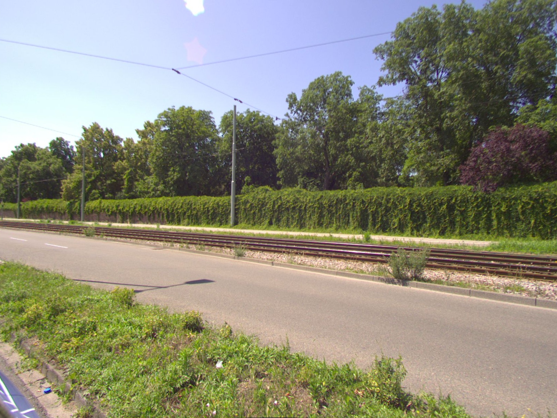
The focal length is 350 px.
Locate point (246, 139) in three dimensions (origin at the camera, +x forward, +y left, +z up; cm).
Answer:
(4104, 381, 795)

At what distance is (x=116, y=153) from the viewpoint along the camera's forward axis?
58.0 m

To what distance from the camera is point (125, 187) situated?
1836 inches

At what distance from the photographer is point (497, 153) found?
1831 centimetres

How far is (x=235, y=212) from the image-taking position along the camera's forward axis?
3015 centimetres

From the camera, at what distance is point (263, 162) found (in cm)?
4088

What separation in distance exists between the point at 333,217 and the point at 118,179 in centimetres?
4148

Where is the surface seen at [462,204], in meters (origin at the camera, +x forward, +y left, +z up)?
(19.05, -10.04, 0.23)

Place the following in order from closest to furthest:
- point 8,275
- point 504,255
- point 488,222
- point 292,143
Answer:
point 8,275 → point 504,255 → point 488,222 → point 292,143

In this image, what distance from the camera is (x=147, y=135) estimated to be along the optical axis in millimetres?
54359

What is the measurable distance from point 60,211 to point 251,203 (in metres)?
42.9

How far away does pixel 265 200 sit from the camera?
28021 mm

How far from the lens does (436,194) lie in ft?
65.6

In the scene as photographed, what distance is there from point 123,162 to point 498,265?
5325 centimetres

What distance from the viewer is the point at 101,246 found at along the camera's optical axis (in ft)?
53.2

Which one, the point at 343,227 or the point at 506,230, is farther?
the point at 343,227

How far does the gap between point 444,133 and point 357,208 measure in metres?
9.09

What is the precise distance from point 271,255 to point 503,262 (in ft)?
25.3

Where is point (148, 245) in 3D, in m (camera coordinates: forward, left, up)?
(16.12, 6.06, -1.64)

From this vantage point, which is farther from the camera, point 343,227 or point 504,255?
point 343,227

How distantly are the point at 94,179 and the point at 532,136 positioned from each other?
176 feet

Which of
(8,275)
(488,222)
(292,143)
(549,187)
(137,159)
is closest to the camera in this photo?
(8,275)
